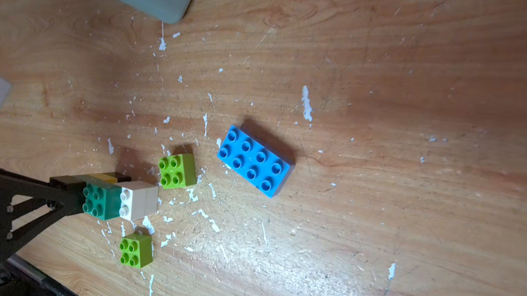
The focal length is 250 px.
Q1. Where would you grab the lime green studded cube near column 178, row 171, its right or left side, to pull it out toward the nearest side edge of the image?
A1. left

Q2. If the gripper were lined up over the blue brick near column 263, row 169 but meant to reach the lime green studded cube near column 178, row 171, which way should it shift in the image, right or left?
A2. left

